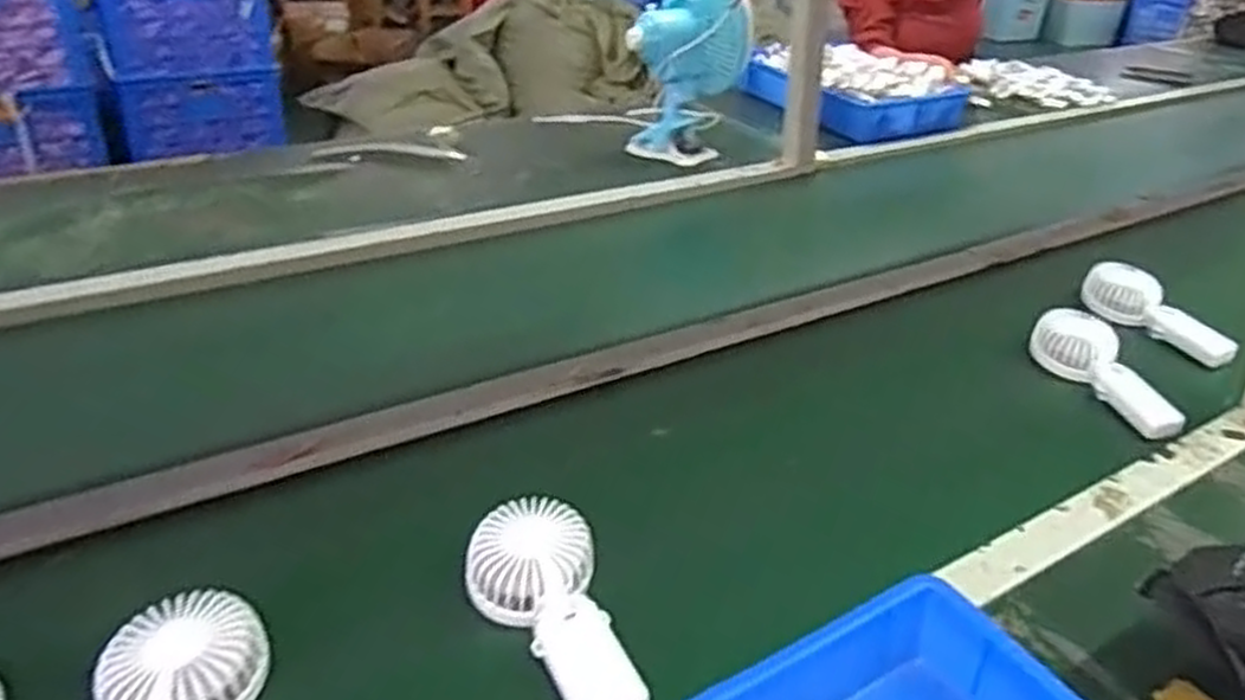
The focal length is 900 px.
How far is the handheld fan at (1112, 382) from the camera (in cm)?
93.8
